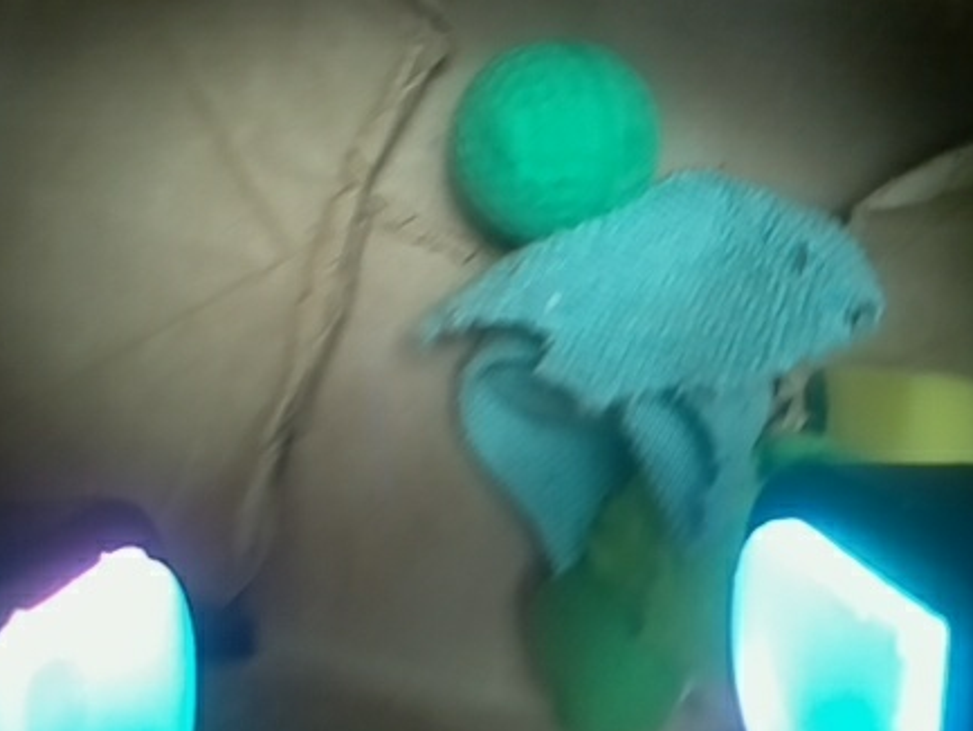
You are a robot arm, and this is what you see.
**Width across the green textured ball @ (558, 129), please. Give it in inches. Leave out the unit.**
1.6

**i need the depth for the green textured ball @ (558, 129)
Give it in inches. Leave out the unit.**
5.3

